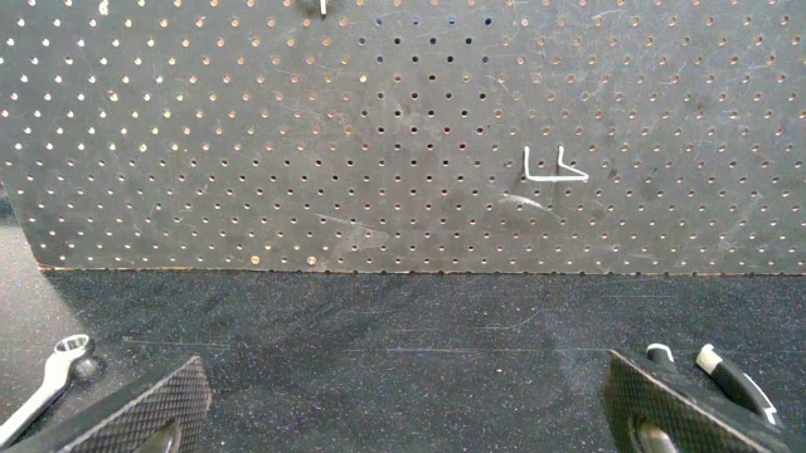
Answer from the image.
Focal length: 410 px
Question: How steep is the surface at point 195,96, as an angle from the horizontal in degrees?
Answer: About 83°.

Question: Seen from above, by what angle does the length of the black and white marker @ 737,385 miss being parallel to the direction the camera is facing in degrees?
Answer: About 9°.

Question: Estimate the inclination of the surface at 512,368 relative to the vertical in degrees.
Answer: About 90°.

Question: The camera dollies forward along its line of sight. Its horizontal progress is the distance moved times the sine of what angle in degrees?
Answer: About 59°.

